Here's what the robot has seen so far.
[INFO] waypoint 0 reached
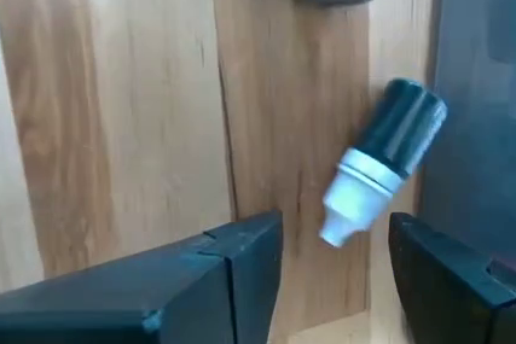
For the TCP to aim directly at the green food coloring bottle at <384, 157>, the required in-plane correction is 0.009 meters right and 0.023 meters up.
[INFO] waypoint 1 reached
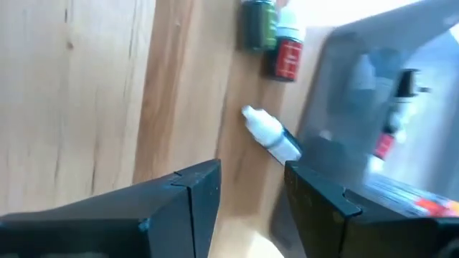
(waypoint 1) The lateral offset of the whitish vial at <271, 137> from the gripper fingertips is 0.012 meters right.
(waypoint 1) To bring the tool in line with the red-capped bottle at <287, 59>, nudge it right.
